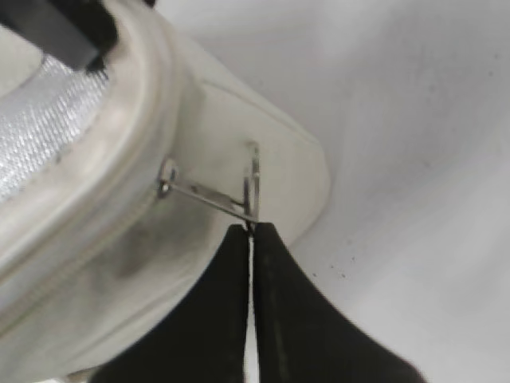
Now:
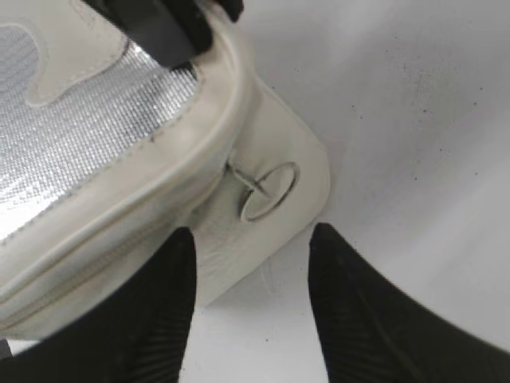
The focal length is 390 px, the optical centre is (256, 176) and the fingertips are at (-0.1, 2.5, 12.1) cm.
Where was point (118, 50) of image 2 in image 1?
[37, 58]
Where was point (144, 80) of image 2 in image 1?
[59, 89]
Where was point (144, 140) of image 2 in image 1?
[51, 160]
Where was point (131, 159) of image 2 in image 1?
[36, 185]
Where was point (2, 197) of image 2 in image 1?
out of view
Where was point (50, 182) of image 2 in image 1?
out of view
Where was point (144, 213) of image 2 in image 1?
[46, 256]
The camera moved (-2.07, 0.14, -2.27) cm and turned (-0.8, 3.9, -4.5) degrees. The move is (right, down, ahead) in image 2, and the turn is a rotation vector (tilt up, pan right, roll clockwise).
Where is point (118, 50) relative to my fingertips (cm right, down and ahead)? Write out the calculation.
Same point in image 1: (37, 58)
Lens distortion: small
Corrected for the turn = (37, 58) rotated by (0.8, -3.9, 4.5) degrees = (10, 28)
Disparity in x = 10 − 118 = -108 px
Pixels from centre = 10 − 256 = -246 px
Depth = (focal length × move right − pixels from centre × move ahead) / disparity = (390 × (-2.07) − (-246) × (-2.27)) / (-108) = (-807.3 − 558.42) / (-108) = -1365.72 / (-108) = 12.6 cm
Right of the camera = (x − centre x) × depth / focal length = (118 − 256) × 12.6 / 390 = -4.5 cm
Down from the camera = (y − centre y) × depth / focal length = (50 − 176) × 12.6 / 390 = -4.1 cm
From the fingertips = (right, down, depth) − fingertips = (-4.5, -4.1, 12.6) − (-0.1, 2.5, 12.1) = (-4.4, -6.6, 0.5) cm
Would the fingertips close on that exact spot? no
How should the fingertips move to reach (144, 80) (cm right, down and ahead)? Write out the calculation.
Same point in image 1: (59, 89)
Lens distortion: small
Corrected for the turn = (59, 89) rotated by (0.8, -3.9, 4.5) degrees = (32, 63)
Disparity in x = 32 − 144 = -112 px
Pixels from centre = 32 − 256 = -224 px
Depth = (focal length × move right − pixels from centre × move ahead) / disparity = (390 × (-2.07) − (-224) × (-2.27)) / (-112) = (-807.3 − 508.48) / (-112) = -1315.78 / (-112) = 11.7 cm
Right of the camera = (x − centre x) × depth / focal length = (144 − 256) × 11.7 / 390 = -3.4 cm
Down from the camera = (y − centre y) × depth / focal length = (80 − 176) × 11.7 / 390 = -2.9 cm
From the fingertips = (right, down, depth) − fingertips = (-3.4, -2.9, 11.7) − (-0.1, 2.5, 12.1) = (-3.3, -5.4, -0.4) cm
Would the fingertips close on that exact spot? no
